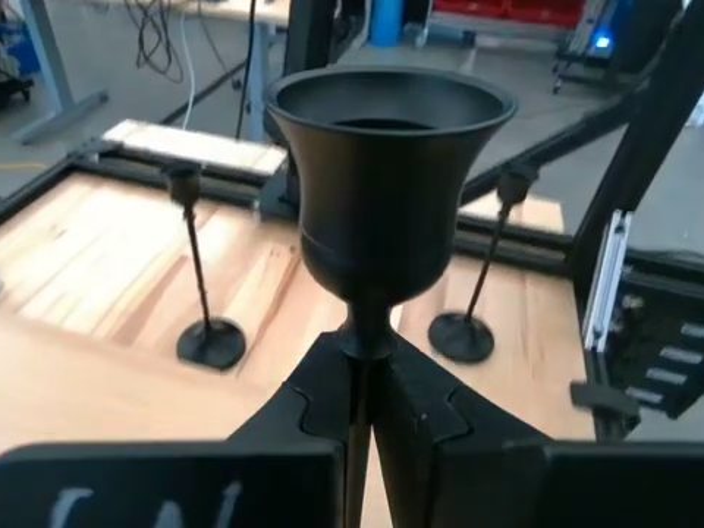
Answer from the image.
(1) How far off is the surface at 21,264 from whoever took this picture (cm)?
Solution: Approximately 53.7 centimeters
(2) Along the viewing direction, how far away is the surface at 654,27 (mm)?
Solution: Approximately 3424 millimeters
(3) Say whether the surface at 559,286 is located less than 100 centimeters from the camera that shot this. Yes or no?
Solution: Yes
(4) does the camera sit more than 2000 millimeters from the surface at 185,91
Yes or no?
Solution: Yes
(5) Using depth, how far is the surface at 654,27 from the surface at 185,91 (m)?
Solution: Approximately 3.251 meters
